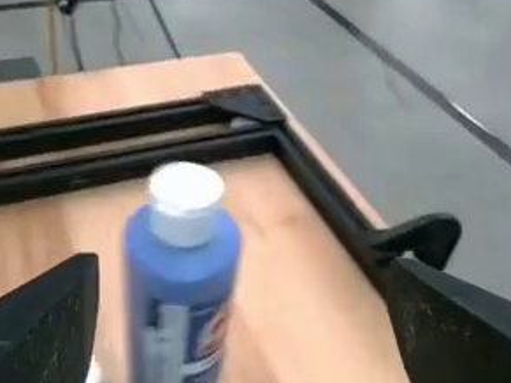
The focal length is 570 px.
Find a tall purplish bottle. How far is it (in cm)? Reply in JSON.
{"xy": [183, 232], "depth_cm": 21.9}
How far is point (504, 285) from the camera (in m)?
1.56
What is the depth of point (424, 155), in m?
1.99
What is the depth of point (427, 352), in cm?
9.1
